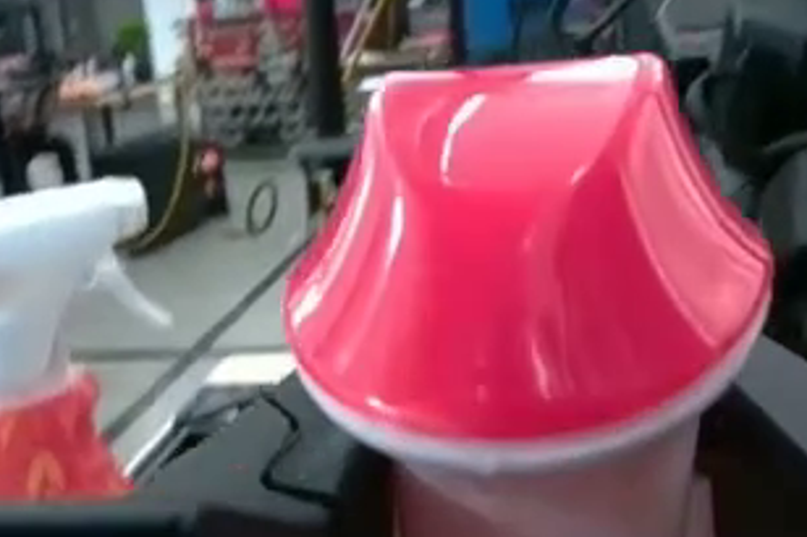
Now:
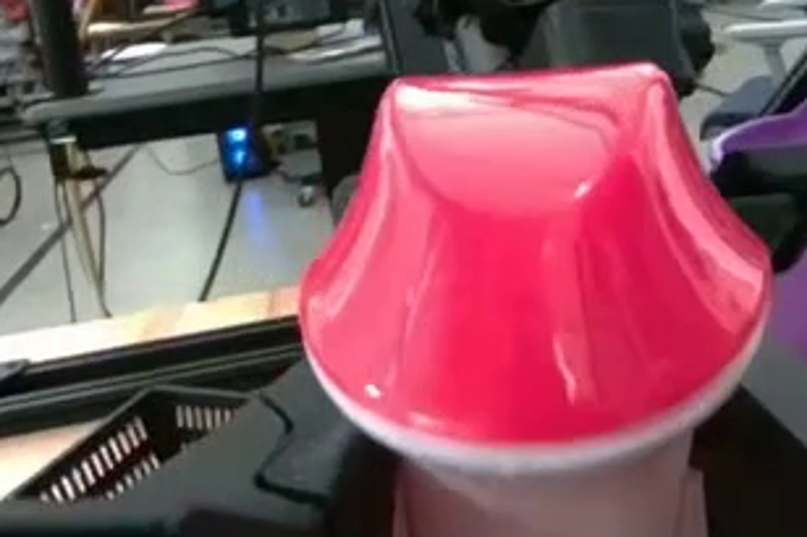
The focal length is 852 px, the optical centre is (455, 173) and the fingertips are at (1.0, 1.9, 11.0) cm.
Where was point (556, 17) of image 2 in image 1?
[804, 162]
